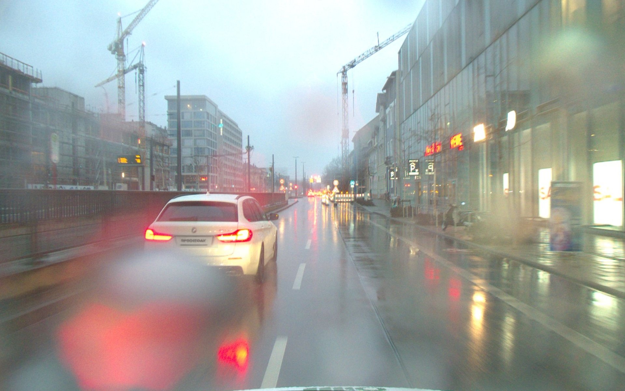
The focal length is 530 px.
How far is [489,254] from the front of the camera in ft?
53.7

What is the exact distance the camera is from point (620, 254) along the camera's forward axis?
42.7ft

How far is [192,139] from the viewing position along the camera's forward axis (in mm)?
7187

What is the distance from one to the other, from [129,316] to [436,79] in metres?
39.8

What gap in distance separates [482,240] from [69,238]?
12.4m

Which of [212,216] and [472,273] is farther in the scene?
[472,273]

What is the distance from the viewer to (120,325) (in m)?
6.88

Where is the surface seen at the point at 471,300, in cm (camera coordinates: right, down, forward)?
(237, 159, 811)

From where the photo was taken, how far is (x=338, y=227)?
64.2 m

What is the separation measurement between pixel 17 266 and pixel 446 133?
2278cm

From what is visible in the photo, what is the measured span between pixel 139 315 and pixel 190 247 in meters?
1.08

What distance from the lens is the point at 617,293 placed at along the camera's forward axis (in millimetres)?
8590

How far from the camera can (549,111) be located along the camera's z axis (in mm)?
21448

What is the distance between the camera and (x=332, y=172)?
64169mm

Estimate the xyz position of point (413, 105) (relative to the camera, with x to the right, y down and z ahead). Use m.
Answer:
(9.80, -8.49, 53.89)

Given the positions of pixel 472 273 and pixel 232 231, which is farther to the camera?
pixel 472 273

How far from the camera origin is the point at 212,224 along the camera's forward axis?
7.27m

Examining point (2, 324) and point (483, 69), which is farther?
point (483, 69)

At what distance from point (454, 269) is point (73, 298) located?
24.2 ft

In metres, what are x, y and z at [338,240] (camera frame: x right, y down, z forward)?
(2.47, 5.55, 64.06)

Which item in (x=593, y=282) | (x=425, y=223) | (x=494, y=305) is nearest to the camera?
(x=494, y=305)

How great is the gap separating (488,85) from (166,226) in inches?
505

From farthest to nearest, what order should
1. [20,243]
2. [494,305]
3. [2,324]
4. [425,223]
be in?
[425,223], [494,305], [20,243], [2,324]
